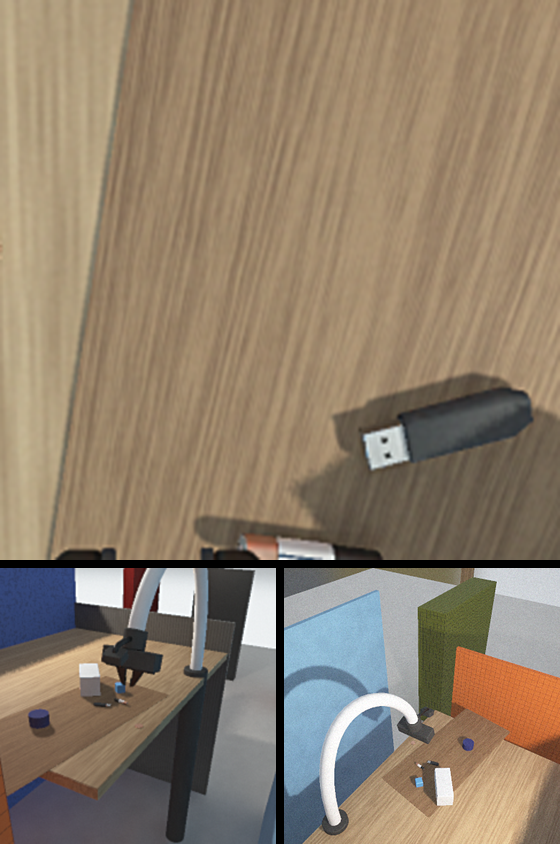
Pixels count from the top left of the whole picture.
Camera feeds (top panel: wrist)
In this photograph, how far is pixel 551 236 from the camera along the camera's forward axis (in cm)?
19.5

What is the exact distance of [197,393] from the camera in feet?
0.60

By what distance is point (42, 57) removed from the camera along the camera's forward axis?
154mm

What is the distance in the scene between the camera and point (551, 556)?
22.3 cm

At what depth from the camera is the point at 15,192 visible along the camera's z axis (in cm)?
16.0

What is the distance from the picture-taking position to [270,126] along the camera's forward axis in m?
0.17

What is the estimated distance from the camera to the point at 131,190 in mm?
166

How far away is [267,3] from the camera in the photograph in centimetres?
16.3

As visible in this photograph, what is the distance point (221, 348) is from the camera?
182mm
